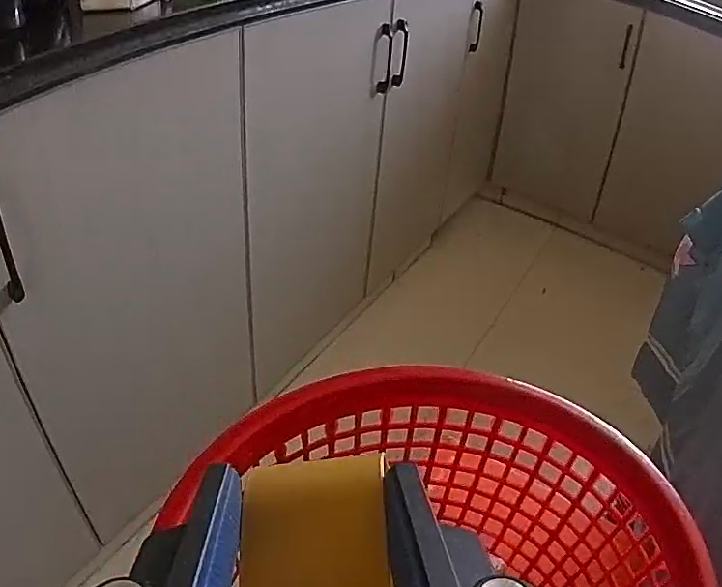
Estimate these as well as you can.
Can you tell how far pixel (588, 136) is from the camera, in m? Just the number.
1.612

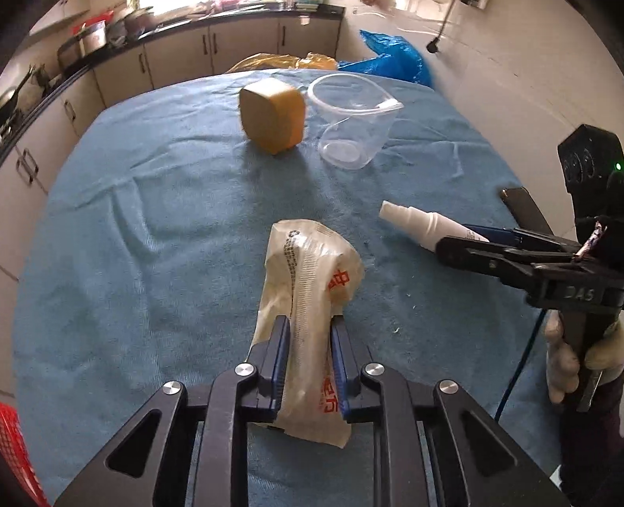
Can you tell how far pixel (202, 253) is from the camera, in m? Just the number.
0.159

